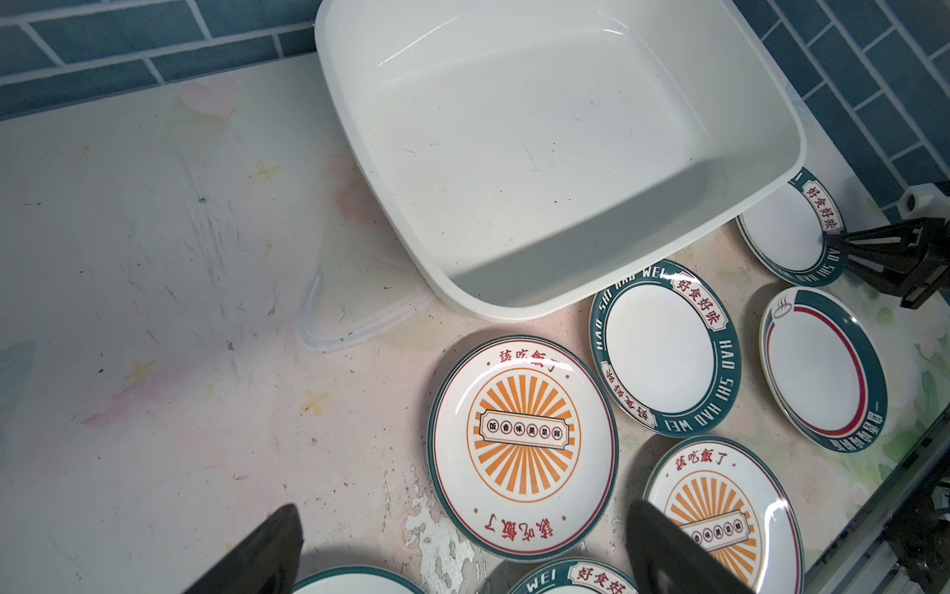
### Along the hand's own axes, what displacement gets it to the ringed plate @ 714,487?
25.5 cm to the right; 21.2 cm down; 16.6 cm forward

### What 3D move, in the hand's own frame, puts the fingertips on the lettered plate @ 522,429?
5.4 cm to the right; 14.2 cm down; 17.1 cm forward

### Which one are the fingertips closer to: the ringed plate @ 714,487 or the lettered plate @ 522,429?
lettered plate

